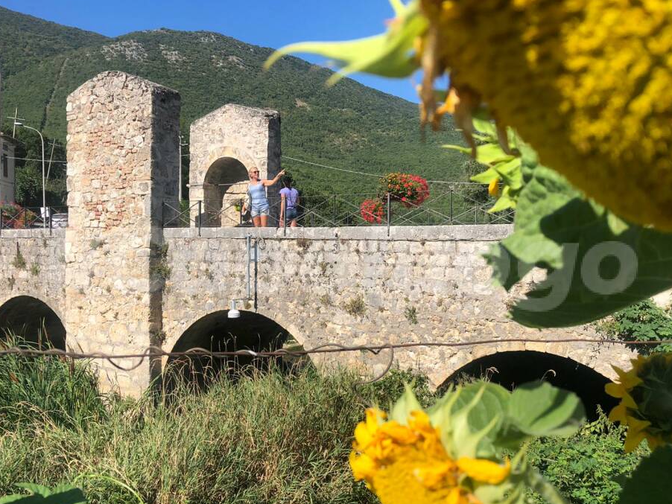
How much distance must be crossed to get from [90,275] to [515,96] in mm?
10610

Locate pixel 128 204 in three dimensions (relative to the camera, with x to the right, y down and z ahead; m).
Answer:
(-3.35, -0.77, 9.78)

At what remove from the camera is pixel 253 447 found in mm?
5076

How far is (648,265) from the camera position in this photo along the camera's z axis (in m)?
0.61

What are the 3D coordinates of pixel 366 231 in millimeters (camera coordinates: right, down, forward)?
(437, -290, 8714)

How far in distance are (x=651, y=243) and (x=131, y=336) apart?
1020cm

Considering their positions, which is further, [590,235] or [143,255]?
[143,255]

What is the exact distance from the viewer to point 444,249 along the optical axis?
26.9ft

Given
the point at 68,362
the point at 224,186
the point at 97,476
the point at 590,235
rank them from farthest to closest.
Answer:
the point at 224,186 → the point at 68,362 → the point at 97,476 → the point at 590,235

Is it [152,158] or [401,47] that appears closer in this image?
[401,47]

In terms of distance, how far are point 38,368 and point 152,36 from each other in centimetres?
6880

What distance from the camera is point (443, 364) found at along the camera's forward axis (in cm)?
831

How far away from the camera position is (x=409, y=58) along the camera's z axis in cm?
42

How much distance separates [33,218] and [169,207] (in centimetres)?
1272

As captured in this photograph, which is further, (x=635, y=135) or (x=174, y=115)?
(x=174, y=115)

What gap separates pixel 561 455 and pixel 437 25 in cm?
576

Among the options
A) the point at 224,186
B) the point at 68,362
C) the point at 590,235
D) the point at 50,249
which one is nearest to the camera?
the point at 590,235

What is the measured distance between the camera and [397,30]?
40 centimetres

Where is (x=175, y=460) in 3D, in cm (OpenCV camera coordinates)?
(-119, 155, 445)

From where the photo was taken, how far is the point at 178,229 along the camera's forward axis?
391 inches

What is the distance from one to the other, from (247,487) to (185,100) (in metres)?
51.9

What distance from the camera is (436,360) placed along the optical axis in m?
8.36

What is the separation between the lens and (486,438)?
557mm
